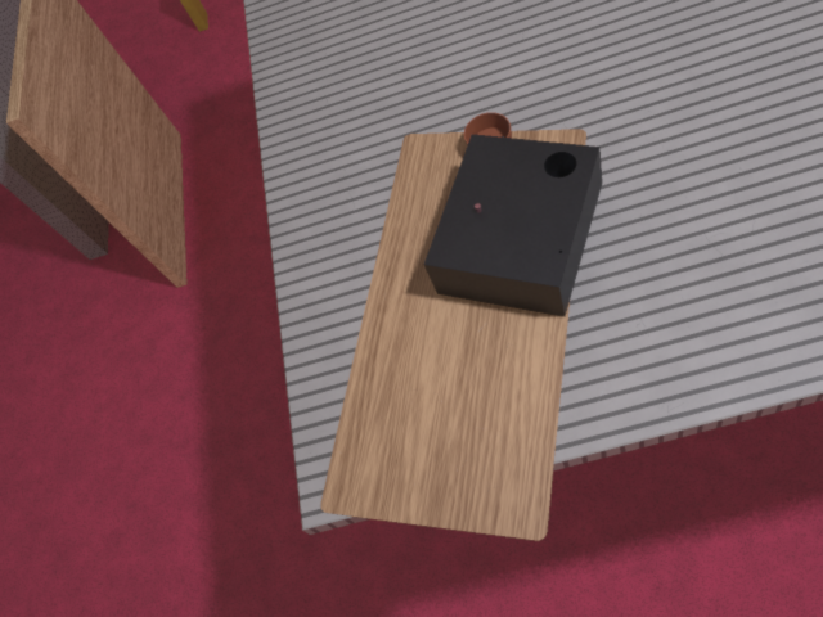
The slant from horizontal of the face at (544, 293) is 90°.
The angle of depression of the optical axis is 58°.
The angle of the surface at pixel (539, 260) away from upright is 90°.
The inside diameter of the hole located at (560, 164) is 0.04 m.
